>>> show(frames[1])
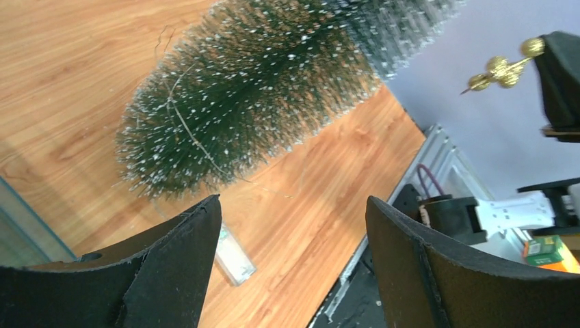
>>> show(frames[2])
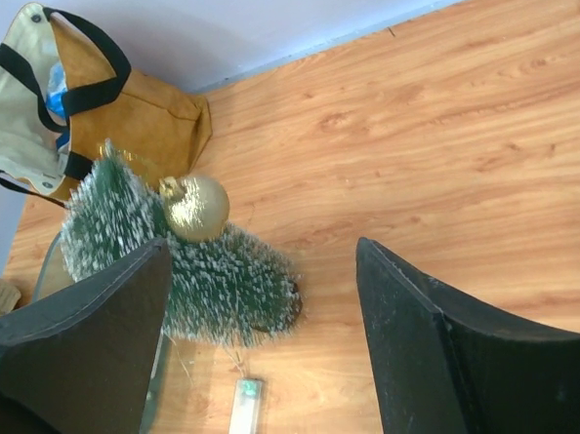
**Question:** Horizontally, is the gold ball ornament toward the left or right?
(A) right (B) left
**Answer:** B

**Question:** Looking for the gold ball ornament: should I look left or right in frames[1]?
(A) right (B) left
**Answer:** A

